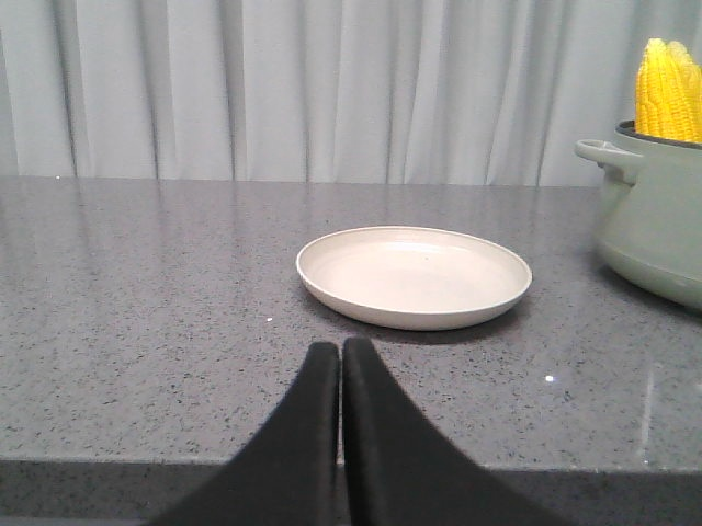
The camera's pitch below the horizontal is 22°.
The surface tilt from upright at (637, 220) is 3°.
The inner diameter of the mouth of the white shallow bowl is 18.7 centimetres.
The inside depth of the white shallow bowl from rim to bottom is 2.1 centimetres.
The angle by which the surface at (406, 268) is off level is 4°.
